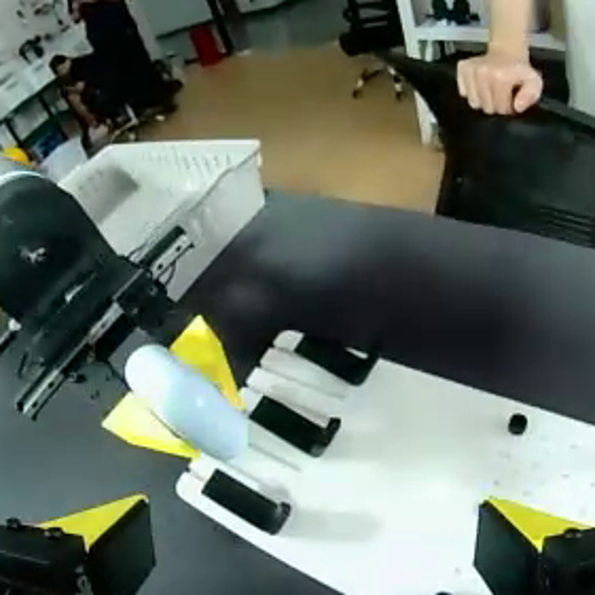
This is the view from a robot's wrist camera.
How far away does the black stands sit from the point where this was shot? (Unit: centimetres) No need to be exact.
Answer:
about 29 centimetres
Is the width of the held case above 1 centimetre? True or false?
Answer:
true
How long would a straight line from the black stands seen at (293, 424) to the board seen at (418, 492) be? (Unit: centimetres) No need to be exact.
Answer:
about 9 centimetres
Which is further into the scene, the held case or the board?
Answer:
the board
